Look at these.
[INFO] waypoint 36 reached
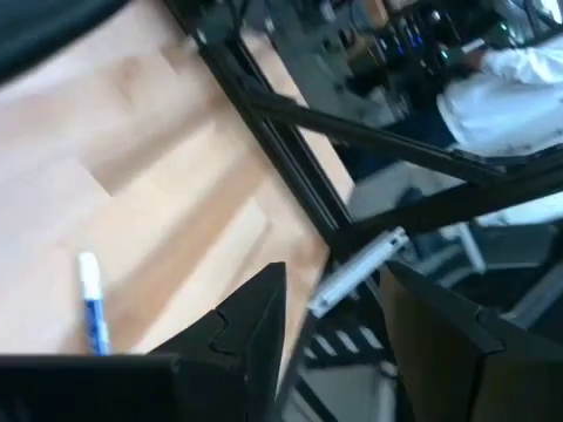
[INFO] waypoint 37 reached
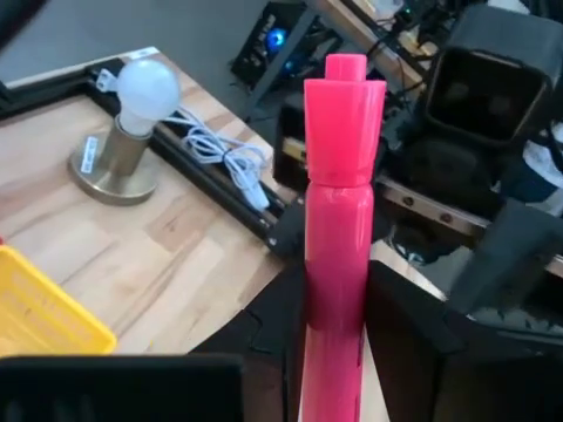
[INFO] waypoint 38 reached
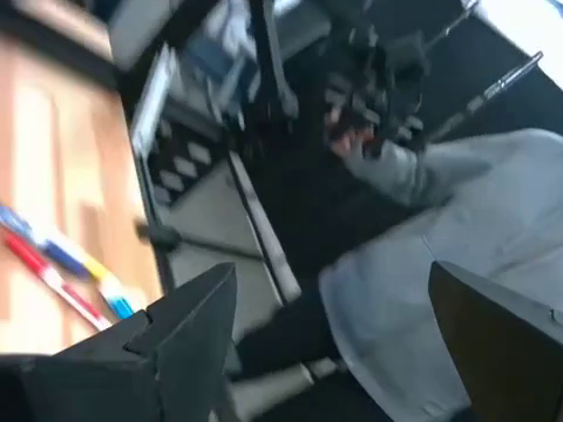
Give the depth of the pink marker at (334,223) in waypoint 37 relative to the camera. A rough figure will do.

9 cm.

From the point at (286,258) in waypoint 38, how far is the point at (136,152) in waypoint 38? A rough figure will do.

179 cm.

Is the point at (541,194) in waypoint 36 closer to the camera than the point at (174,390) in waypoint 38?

No.

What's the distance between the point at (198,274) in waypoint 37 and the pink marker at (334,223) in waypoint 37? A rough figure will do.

37 cm.

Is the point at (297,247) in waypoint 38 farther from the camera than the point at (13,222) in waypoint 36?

Yes.

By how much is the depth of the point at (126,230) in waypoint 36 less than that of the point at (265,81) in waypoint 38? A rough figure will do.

42 cm.

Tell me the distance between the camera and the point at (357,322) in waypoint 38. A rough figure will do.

71 cm.

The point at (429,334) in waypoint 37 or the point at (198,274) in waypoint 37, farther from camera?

The point at (198,274) in waypoint 37.

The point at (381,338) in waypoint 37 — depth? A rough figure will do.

9 cm.

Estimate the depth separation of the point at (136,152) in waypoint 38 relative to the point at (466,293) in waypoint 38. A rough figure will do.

45 cm.

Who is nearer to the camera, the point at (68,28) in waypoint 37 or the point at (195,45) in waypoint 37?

The point at (68,28) in waypoint 37.

